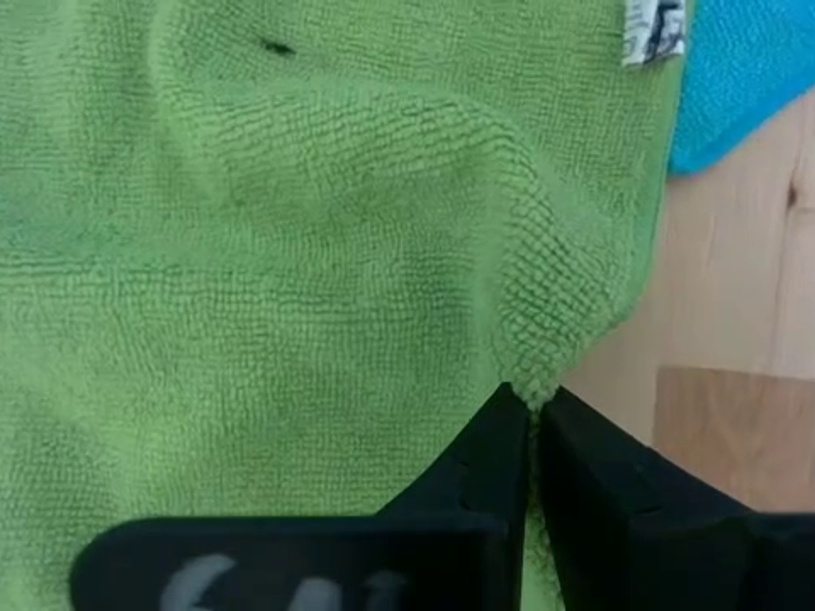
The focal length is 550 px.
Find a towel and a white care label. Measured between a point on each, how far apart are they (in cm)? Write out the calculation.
Towel: pixel (291, 206), depth ≈ 12.8 cm
White care label: pixel (642, 43), depth ≈ 13.7 cm
Difference across the image ≈ 9.5 cm
Depth difference = 13.7 − 12.8 = 0.9 cm
Distance = √(difference across the image² + depth difference²) = √(9.5² + 0.9²) = 9.5 cm
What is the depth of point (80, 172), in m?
0.134
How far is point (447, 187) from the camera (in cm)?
12.2
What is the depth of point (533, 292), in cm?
10.8
